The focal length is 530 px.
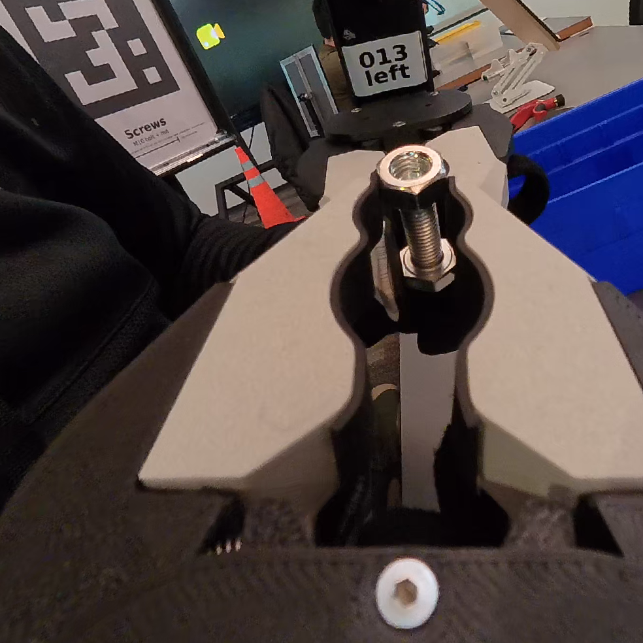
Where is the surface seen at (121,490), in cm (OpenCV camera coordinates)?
(-2.2, 1.8, 7.1)

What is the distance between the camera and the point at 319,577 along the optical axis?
0.06 m

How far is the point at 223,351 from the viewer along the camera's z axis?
86 millimetres

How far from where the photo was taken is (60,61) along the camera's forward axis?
24.77 inches

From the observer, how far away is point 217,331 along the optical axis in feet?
0.29

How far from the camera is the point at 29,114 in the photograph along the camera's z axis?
33.0 centimetres

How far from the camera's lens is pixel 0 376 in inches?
9.70

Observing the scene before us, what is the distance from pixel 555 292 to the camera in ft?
0.29

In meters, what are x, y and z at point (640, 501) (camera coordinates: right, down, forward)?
(0.038, 0.021, 0.060)

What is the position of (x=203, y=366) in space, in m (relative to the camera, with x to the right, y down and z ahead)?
(-0.016, 0.005, 0.084)

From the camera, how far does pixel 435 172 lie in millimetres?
125

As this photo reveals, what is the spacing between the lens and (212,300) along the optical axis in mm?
95
